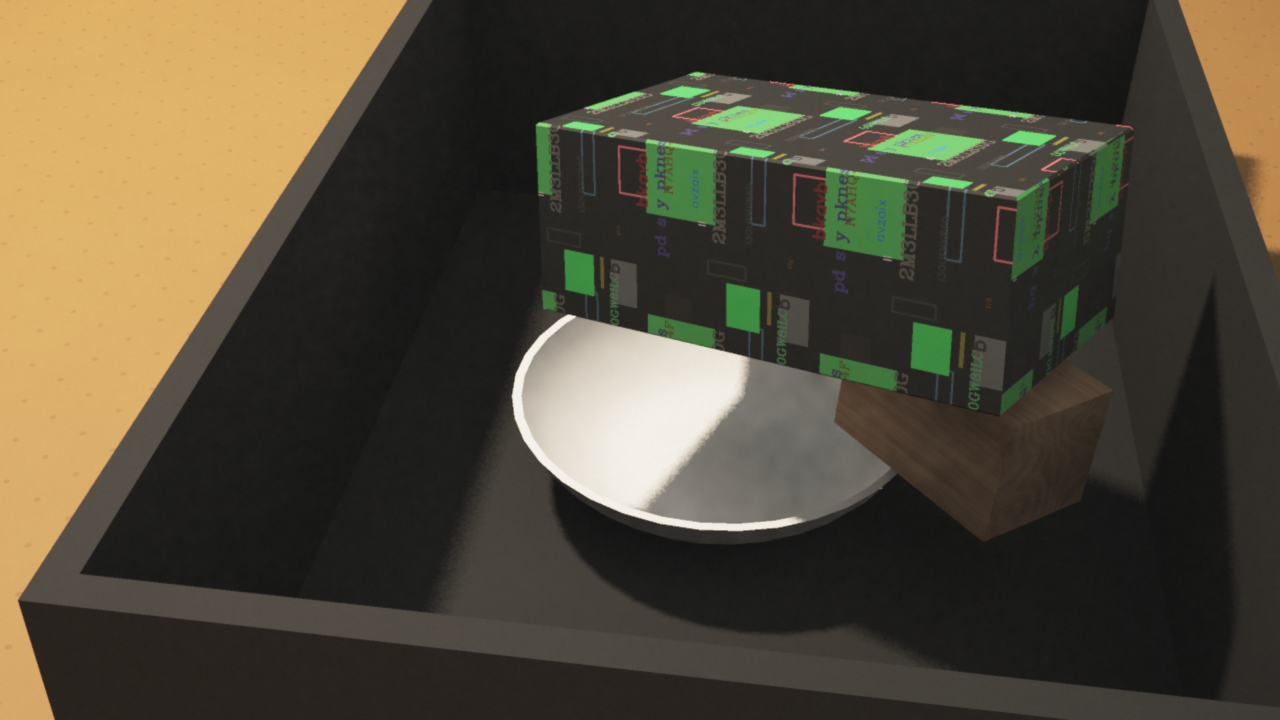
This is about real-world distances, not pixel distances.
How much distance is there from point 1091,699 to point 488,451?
0.289 meters

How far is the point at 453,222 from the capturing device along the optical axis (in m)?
0.675

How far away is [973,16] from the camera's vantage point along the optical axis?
639 mm

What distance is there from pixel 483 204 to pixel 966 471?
1.012 feet

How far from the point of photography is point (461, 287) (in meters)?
0.654

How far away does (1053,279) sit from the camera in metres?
0.439

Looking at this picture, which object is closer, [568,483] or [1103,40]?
[568,483]

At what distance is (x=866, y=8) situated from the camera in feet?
2.111

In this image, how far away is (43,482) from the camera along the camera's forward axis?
55.4cm

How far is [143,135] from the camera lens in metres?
0.764

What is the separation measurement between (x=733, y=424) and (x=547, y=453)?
0.265 ft

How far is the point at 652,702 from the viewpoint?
1.085ft

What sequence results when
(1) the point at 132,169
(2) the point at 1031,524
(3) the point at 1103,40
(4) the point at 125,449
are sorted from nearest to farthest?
(4) the point at 125,449
(2) the point at 1031,524
(3) the point at 1103,40
(1) the point at 132,169

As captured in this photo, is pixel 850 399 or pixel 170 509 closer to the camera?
pixel 170 509

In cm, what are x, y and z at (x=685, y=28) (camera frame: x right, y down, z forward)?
(1.9, -14.1, 66.0)

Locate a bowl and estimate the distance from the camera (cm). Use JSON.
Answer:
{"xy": [689, 435], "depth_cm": 56.9}

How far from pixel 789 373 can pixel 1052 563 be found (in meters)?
0.123

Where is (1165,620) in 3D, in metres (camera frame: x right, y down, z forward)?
(0.170, 0.084, 0.502)
